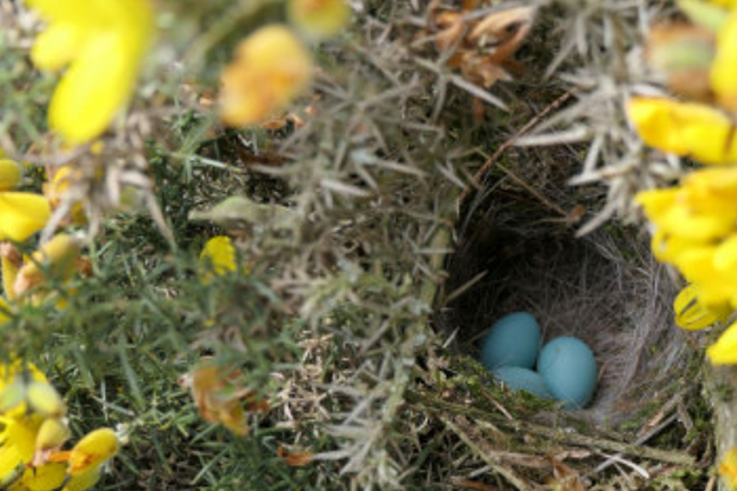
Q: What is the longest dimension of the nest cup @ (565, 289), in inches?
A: around 3.0 in
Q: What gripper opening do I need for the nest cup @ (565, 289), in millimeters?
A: My estimate is 53 mm.
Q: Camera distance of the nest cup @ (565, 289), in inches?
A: Roughly 18.3 in.
